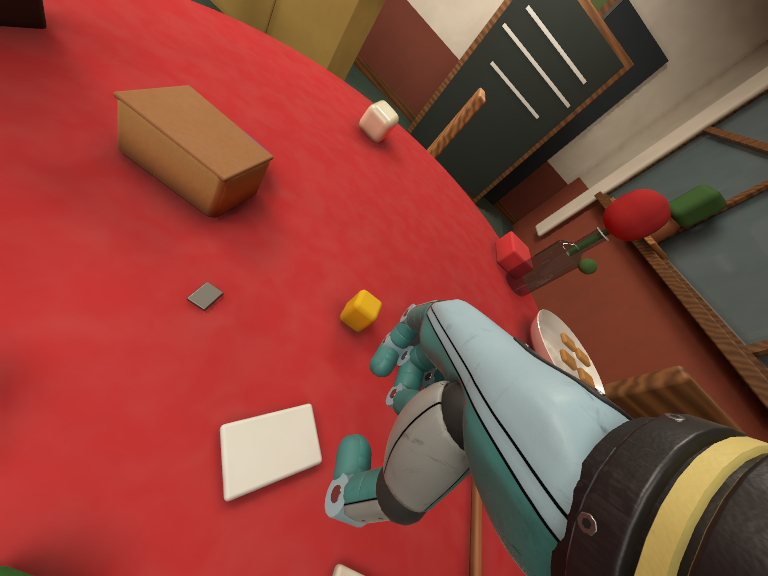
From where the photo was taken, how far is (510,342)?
0.100 m

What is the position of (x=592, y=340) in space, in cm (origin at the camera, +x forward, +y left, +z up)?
(218.7, -164.5, -41.4)

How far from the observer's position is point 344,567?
24.9 cm

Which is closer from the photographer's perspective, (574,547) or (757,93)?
(574,547)

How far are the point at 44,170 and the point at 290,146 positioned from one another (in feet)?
1.156

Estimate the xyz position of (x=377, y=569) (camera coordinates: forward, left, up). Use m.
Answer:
(0.271, 0.006, -0.275)

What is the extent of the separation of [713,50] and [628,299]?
3034 millimetres

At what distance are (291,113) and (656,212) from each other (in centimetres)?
83.7

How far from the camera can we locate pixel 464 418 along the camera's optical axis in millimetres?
83

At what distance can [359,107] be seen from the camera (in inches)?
34.88

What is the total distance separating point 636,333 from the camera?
1962mm

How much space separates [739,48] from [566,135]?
1.539 m

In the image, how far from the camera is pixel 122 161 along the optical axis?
0.326 meters

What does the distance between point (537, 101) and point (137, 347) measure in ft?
12.638

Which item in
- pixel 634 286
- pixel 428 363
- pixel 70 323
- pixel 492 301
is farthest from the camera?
pixel 634 286

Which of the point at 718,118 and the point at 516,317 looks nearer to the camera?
the point at 516,317

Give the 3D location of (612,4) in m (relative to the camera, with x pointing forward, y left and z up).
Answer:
(2.809, -2.315, 2.872)

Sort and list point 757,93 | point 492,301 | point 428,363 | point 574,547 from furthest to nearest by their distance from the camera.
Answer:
point 757,93 → point 492,301 → point 428,363 → point 574,547

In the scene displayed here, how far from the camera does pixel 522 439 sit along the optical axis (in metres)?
0.067

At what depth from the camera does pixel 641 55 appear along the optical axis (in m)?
2.987

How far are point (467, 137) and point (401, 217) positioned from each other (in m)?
3.250

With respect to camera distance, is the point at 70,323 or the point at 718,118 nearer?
the point at 70,323

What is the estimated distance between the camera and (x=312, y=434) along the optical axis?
291 mm
